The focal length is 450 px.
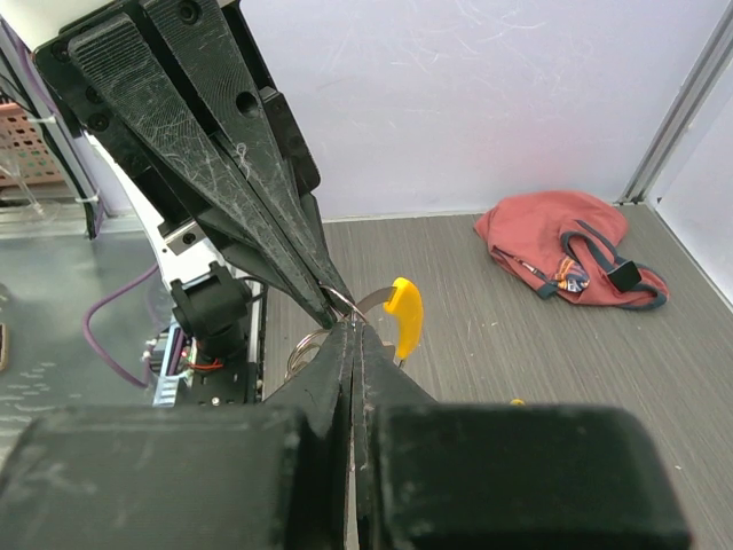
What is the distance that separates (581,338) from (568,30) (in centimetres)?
44.8

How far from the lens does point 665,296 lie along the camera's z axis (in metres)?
0.655

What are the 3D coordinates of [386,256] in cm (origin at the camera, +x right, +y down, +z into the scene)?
(4.3, -3.9, 74.3)

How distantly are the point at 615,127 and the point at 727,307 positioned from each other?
342 mm

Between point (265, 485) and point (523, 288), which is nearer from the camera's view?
point (265, 485)

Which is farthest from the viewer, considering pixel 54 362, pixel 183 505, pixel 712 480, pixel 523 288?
pixel 523 288

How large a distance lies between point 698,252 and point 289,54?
0.735m

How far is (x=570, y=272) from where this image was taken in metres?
0.664

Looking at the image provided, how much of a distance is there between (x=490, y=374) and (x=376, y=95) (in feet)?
1.474

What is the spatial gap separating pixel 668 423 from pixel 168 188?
24.77 inches

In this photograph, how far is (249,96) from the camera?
0.523ft

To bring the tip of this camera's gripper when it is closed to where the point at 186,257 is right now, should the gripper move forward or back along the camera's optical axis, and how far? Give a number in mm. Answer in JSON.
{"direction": "forward", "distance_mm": 357}

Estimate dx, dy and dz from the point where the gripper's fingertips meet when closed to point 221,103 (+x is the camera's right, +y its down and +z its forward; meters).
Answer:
(-0.046, -0.078, 0.004)

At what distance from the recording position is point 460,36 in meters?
0.644

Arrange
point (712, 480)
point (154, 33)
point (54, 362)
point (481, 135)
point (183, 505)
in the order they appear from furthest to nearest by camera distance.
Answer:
point (481, 135)
point (54, 362)
point (712, 480)
point (154, 33)
point (183, 505)

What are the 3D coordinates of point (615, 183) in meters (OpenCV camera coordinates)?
(0.496, -0.187, 0.867)

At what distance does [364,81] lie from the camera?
68.1cm

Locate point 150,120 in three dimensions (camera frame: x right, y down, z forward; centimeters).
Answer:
(-6.9, -5.3, 14.7)

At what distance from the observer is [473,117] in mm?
738

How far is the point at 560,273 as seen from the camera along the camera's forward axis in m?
0.671

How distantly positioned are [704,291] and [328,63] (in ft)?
2.223

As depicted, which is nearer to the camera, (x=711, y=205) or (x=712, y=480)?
(x=712, y=480)

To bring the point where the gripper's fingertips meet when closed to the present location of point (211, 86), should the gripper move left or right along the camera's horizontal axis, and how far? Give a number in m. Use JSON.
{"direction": "left", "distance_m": 0.048}

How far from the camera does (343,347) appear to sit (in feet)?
0.379

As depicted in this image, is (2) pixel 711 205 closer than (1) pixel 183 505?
No

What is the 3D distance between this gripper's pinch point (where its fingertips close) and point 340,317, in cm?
1.6

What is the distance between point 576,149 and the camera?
80.2 centimetres
